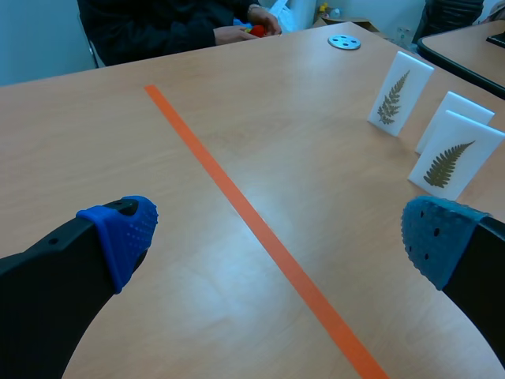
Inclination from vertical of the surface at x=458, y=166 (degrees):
2
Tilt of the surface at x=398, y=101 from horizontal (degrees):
88
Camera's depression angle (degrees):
48
